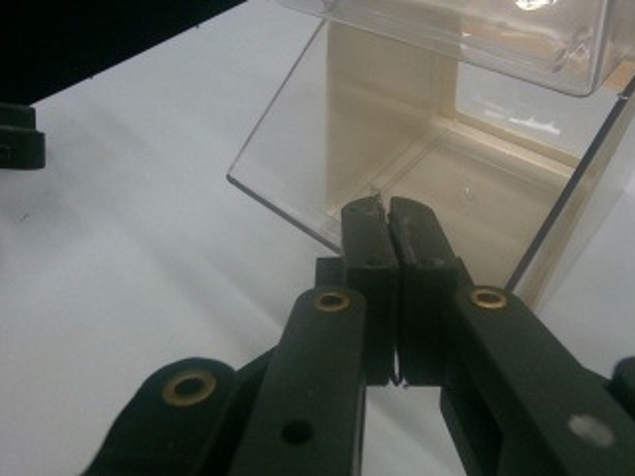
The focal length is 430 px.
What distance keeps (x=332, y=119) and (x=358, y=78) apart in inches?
1.04

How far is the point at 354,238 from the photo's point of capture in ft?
0.303

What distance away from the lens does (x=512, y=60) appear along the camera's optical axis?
0.119m

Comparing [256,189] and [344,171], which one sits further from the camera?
[256,189]

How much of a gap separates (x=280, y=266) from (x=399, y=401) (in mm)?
101

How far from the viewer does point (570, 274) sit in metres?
0.218

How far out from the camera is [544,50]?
0.371 ft

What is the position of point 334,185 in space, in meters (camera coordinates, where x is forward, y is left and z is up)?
(0.260, -0.011, 0.032)

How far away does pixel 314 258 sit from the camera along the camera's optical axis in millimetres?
255

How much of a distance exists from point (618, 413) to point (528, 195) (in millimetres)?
230

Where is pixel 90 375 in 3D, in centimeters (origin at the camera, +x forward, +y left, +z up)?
(22.9, 11.5, -7.0)

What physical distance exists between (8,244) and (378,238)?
303 millimetres

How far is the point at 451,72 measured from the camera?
0.935ft

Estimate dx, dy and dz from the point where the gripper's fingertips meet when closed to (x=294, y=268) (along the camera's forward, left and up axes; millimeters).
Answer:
(139, 31, -11)

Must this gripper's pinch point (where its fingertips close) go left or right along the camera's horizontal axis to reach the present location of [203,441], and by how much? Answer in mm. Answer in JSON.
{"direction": "left", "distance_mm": 31}

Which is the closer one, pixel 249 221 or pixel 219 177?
pixel 249 221

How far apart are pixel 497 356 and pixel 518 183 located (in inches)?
9.03

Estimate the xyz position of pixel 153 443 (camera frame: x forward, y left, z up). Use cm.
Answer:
(5.1, 1.9, -2.4)

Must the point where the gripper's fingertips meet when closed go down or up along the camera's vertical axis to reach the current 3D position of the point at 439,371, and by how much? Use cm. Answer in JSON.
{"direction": "down", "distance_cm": 1.9}

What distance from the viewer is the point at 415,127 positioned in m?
0.288

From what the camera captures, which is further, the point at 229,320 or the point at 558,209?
the point at 229,320

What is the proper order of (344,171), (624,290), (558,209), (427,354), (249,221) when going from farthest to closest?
(249,221) → (344,171) → (624,290) → (558,209) → (427,354)

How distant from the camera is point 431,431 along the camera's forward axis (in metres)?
0.183

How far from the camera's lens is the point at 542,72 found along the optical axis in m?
0.113

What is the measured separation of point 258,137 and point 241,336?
0.161m

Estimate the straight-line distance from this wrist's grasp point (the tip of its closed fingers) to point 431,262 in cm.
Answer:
3.0

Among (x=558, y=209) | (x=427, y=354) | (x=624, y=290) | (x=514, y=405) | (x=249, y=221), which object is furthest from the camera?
(x=249, y=221)
